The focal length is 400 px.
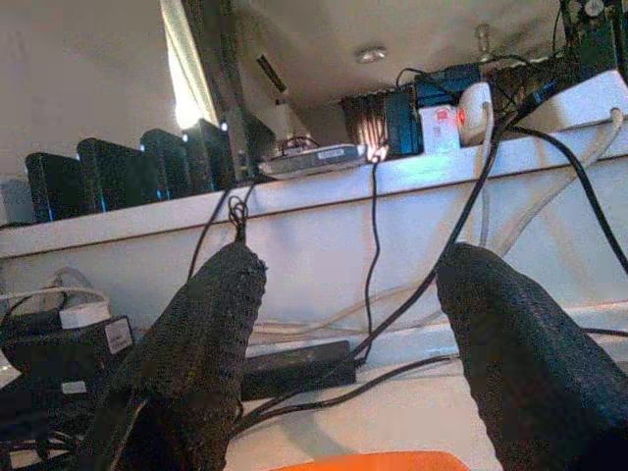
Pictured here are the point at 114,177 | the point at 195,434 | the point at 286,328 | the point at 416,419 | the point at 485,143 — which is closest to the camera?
the point at 195,434

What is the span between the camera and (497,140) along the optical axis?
1.394 ft

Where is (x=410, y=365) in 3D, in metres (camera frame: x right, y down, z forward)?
(0.103, 0.141, 0.437)

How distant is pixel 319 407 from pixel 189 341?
37.1 cm

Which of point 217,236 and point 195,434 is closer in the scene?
point 195,434

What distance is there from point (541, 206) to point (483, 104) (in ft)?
0.445

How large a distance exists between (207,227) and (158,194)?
0.416ft

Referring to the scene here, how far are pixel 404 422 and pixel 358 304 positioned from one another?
149 millimetres

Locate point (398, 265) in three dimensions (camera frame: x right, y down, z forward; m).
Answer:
(0.095, 0.033, 0.464)

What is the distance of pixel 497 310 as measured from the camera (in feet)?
0.243

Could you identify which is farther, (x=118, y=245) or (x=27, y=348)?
(x=118, y=245)

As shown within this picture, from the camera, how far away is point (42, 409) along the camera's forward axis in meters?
0.412

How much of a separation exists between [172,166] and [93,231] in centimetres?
13.8

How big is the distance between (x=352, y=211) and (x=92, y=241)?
1.112 feet

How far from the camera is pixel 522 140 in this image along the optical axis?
42.2cm

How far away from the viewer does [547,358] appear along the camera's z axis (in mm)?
61

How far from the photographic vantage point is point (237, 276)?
0.281 ft

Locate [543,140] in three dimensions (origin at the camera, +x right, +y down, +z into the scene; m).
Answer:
(0.237, -0.102, 0.414)

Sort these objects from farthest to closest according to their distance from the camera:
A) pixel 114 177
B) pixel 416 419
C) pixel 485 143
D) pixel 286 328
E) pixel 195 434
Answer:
pixel 114 177
pixel 286 328
pixel 485 143
pixel 416 419
pixel 195 434

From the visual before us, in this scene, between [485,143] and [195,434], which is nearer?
[195,434]

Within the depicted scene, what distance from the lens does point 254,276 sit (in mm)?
97

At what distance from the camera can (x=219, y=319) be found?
0.240 ft

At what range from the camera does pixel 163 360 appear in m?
0.063
